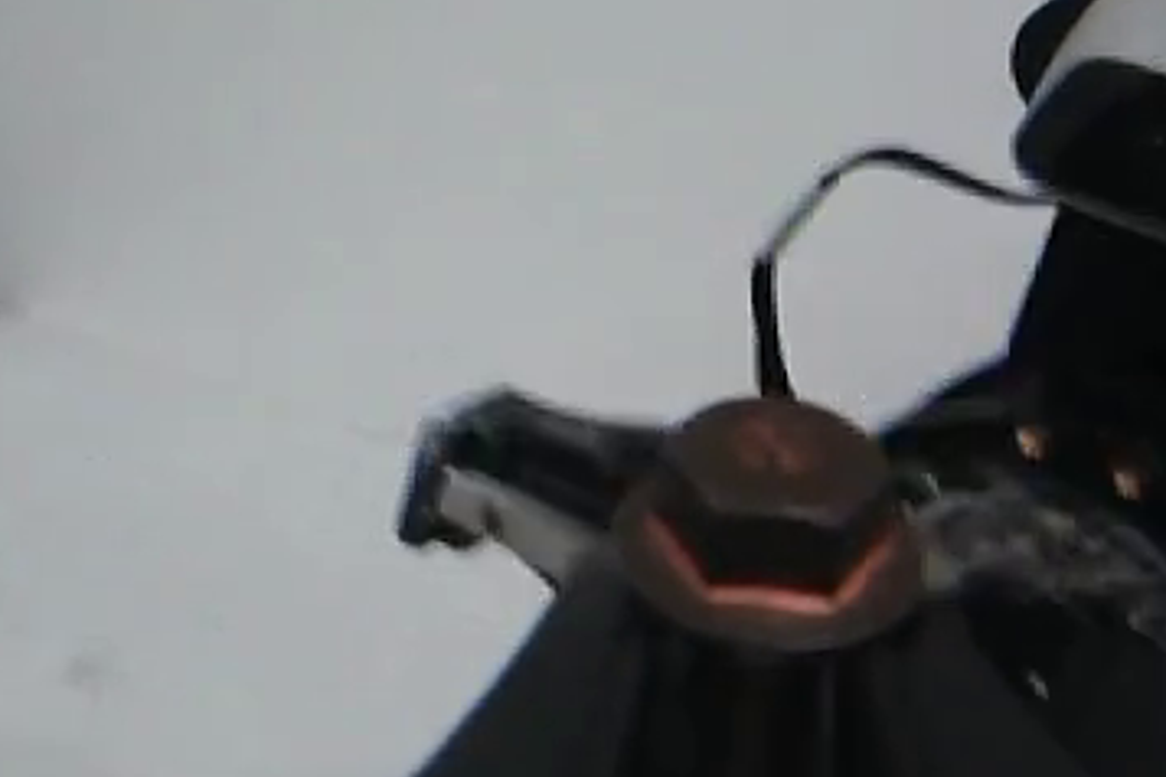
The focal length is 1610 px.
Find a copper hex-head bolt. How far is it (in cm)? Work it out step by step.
Position in the image: (762, 533)
Edge pixels: (618, 523), (906, 523)
Size in pixels = 906 - 618 = 288 px
Real size ≈ 1.9 cm
Depth = focal length × real size / size in pixels = 1610 × 1.9 / 288 = 10.6 cm
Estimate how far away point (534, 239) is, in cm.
67.3
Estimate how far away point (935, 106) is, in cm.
61.1
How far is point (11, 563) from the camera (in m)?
0.61
